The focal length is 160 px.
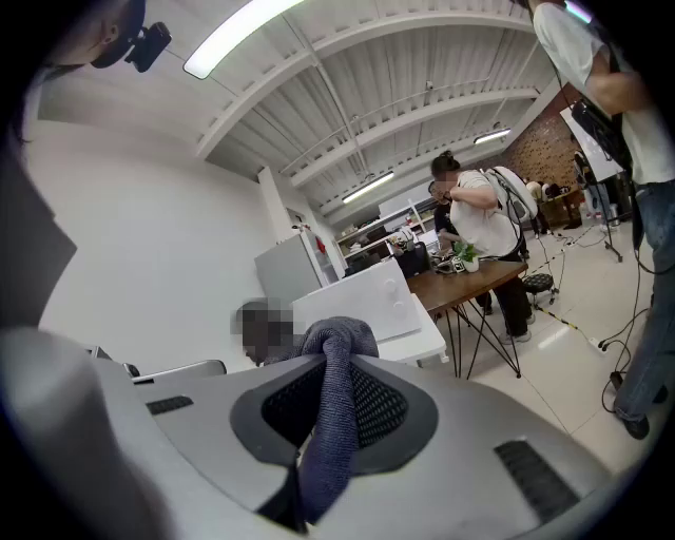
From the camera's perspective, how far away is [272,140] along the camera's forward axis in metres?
1.590

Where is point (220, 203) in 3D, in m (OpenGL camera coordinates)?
(-1.151, 0.659, -1.251)

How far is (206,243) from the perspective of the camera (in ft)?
3.293

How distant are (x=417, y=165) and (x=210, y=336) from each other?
15.276 feet

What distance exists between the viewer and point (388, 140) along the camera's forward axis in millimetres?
2362

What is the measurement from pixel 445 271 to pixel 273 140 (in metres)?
2.380

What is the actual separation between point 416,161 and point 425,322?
4.157 metres

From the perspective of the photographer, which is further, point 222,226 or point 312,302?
point 222,226

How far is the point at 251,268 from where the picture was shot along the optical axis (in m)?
1.356

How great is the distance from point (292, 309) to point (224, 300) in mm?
752

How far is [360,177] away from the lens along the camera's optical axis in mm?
3355

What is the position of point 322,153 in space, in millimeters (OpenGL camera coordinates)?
(-289, 1880, -2185)

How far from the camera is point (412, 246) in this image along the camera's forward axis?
1.857 meters

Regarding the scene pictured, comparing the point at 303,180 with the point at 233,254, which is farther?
the point at 303,180

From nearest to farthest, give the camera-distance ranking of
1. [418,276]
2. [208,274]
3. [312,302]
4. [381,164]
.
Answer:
[312,302] < [208,274] < [418,276] < [381,164]

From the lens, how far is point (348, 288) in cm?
53.0

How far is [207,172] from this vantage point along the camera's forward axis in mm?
1165

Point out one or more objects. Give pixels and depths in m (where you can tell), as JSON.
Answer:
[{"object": "microwave", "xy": [364, 301], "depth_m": 0.517}, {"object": "cloth", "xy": [334, 406]}]
